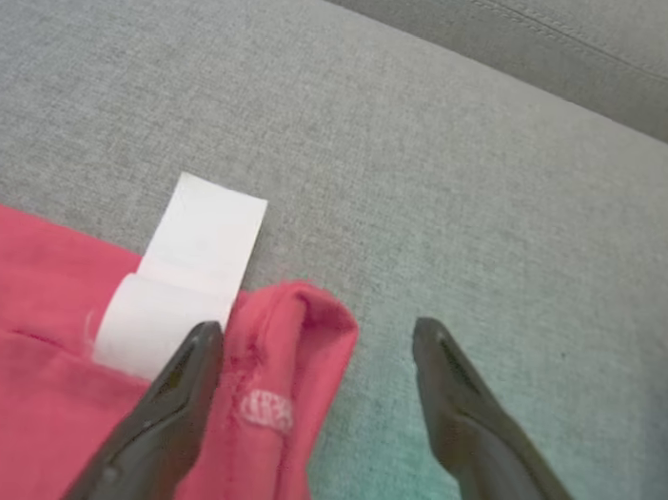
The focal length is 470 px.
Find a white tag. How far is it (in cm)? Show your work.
Location: (182, 288)
Opposite edges: (139, 266), (233, 300)
Size in pixels = √((233 - 139)² + (300 - 266)²) = 100 px
Real size ≈ 2.5 cm
Depth = focal length × real size / size in pixels = 470 × 2.5 / 100 = 11.8 cm
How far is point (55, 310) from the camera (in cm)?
10.7
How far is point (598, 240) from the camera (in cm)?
17.3
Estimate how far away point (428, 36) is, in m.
0.315
